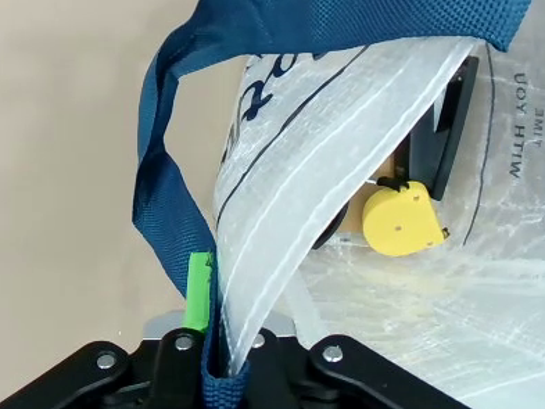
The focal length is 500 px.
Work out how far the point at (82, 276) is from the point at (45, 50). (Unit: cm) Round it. My estimate is 18 cm.
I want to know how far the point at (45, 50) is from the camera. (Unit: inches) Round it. The depth is 13 in.
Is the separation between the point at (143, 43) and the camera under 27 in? yep
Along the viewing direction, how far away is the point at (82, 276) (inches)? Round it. The depth is 15 in.
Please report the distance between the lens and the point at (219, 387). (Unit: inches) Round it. About 4 in.
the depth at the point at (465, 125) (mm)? It's about 380 mm away.
